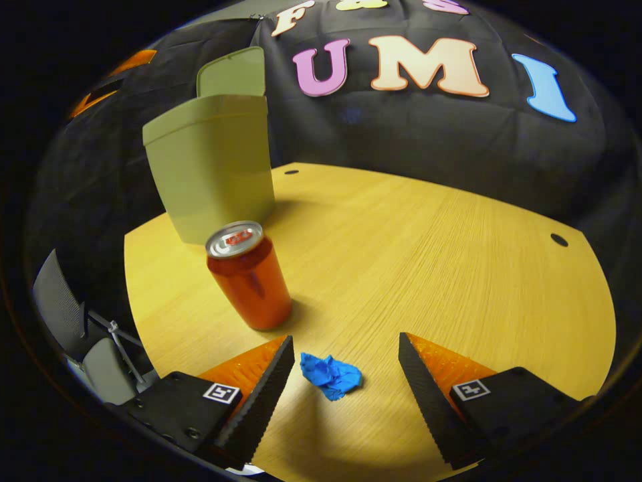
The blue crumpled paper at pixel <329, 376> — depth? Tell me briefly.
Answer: Approximately 15.2cm.
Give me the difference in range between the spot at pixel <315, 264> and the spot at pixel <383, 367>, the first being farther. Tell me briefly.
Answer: Looks like 15.3cm.
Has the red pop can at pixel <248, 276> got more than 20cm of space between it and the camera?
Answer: No.
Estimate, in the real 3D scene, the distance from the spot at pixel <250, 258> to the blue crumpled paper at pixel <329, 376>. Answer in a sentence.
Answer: I get 12.9cm.
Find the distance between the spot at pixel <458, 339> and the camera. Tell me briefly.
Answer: 17.3cm from the camera.
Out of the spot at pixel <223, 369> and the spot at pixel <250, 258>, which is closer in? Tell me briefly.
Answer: The spot at pixel <223, 369>.
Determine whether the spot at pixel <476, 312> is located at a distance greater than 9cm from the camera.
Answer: Yes.
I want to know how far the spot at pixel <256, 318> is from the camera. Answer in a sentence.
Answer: I'd say 20.3cm.
